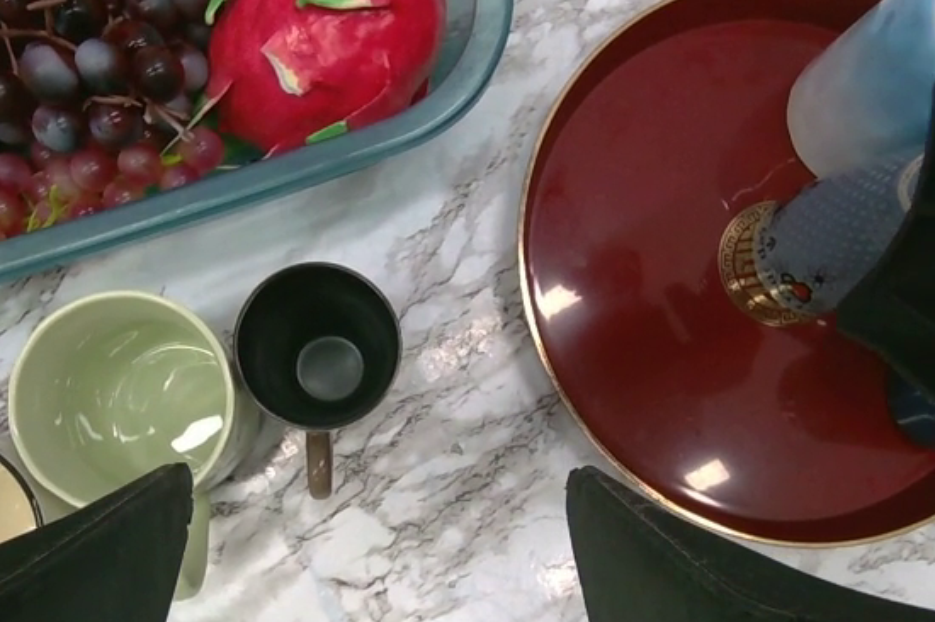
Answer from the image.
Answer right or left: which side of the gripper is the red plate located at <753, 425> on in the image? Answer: right
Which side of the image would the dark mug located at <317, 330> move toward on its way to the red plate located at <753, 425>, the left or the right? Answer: right
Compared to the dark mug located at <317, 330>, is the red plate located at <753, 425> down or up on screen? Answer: down
